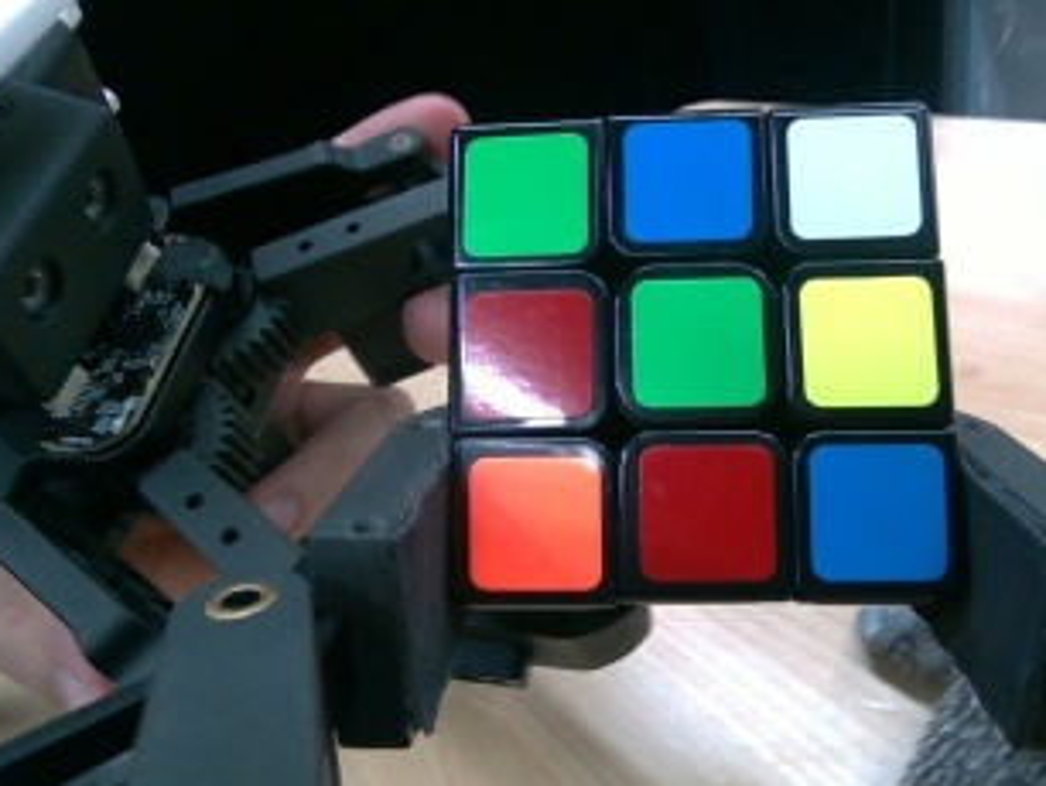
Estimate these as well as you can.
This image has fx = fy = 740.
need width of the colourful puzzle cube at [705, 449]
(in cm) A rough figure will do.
around 6 centimetres
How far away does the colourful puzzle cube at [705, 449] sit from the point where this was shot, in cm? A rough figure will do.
around 9 centimetres
